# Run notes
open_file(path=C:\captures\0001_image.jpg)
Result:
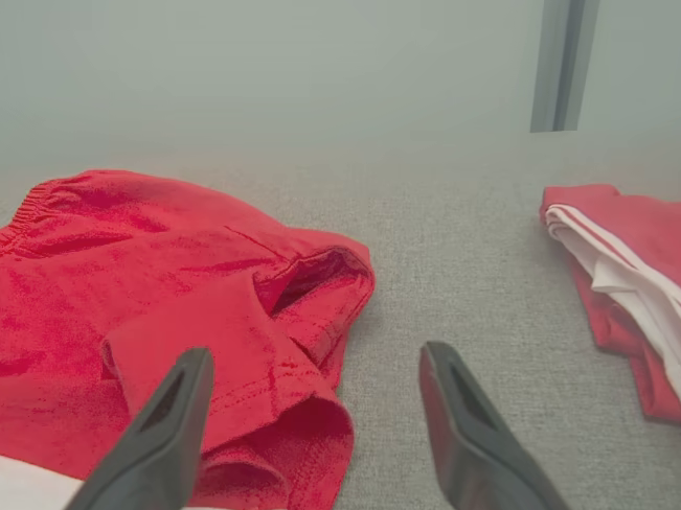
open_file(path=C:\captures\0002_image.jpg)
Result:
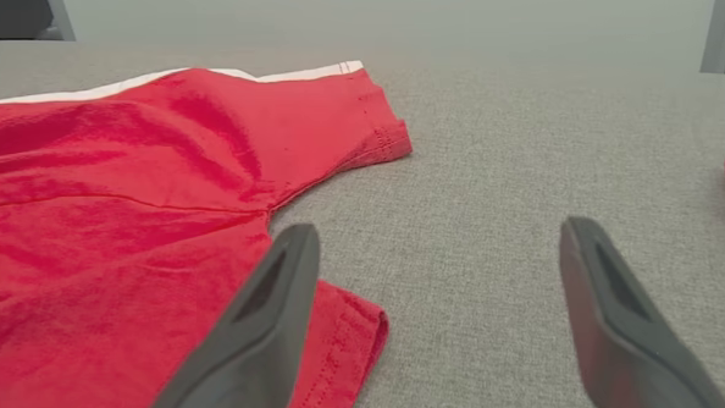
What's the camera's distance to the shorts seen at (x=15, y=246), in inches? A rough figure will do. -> 12 inches
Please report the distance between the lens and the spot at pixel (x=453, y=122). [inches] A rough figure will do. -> 15 inches
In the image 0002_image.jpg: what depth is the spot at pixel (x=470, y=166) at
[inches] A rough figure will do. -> 13 inches
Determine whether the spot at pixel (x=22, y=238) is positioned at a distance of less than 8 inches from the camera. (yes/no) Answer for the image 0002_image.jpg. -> no
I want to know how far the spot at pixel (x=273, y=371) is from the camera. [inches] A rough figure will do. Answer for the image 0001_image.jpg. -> 7 inches
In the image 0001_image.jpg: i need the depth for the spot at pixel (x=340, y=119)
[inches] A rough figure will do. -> 31 inches
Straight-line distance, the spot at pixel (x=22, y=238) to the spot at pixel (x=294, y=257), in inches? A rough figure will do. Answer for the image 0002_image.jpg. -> 10 inches
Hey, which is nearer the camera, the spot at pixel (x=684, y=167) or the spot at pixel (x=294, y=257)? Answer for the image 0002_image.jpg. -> the spot at pixel (x=294, y=257)
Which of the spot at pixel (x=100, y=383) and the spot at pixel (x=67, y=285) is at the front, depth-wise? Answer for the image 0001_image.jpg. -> the spot at pixel (x=100, y=383)
